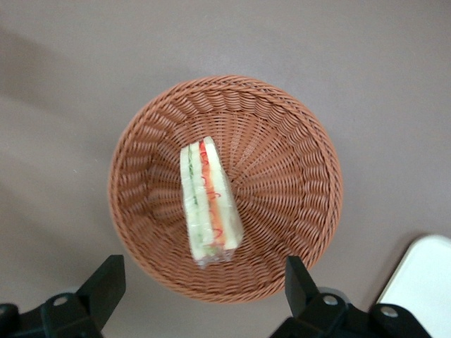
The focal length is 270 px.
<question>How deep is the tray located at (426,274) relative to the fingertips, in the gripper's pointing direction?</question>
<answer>8.5 inches</answer>
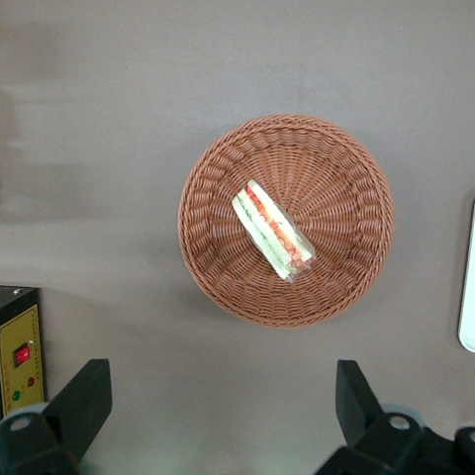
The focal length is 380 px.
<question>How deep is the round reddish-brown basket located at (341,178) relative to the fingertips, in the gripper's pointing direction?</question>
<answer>15.9 inches</answer>
